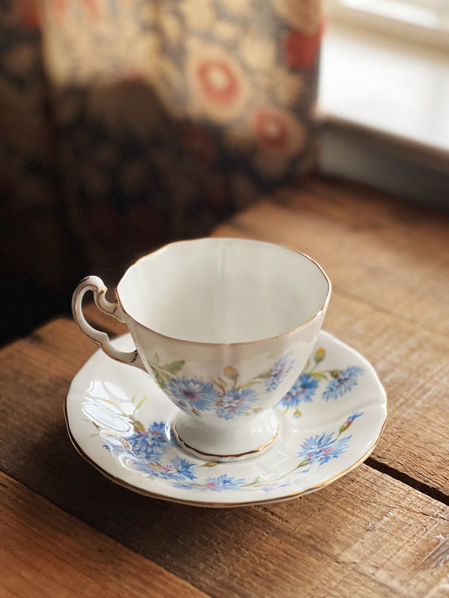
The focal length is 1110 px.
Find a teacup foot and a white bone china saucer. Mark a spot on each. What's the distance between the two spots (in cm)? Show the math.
Teacup foot: at (226, 437), depth ≈ 46.0 cm
White bone china saucer: at (272, 475), depth ≈ 44.4 cm
Offset in the image plane ≈ 2.3 cm
Depth offset = 46.0 − 44.4 = 1.6 cm
Distance = √(offset in the image plane² + depth offset²) = √(2.3² + 1.6²) = 2.8 cm
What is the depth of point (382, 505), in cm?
44.8
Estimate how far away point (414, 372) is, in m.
0.526
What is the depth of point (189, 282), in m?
0.500
